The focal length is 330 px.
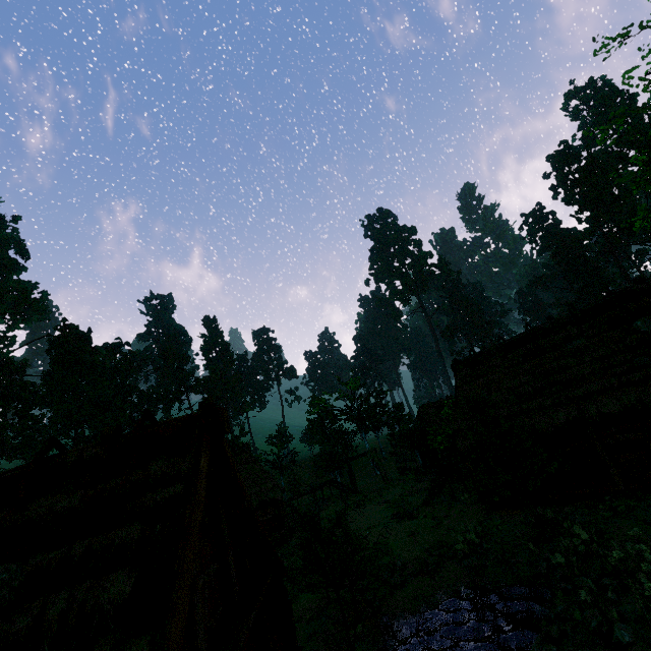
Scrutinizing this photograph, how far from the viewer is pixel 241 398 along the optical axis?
68000 mm

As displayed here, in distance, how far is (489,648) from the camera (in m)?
9.89

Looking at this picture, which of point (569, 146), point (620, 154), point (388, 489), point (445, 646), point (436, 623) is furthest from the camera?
point (569, 146)

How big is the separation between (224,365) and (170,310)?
21.2 m

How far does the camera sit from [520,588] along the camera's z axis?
467 inches

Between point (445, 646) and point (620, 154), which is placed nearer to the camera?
point (445, 646)

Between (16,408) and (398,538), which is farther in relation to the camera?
(16,408)

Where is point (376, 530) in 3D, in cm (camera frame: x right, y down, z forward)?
(311, 1243, 1973)

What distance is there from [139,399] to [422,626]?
51903mm

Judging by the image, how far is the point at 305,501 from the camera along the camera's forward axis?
123 feet

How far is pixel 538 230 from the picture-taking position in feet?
224

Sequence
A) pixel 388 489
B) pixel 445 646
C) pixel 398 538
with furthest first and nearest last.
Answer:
pixel 388 489
pixel 398 538
pixel 445 646

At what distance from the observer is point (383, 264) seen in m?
75.2

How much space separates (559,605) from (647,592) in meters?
2.45

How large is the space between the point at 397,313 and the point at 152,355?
53.6 m

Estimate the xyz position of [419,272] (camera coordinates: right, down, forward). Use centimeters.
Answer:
(2000, -1135, 6919)

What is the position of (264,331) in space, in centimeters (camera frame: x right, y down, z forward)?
(-1447, 134, 7781)

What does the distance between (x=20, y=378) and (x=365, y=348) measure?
58797mm

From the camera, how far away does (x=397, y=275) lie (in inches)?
2849

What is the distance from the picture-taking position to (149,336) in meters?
70.4

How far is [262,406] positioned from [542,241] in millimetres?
68020

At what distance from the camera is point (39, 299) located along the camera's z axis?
5041 cm

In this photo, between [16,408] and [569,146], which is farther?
[569,146]
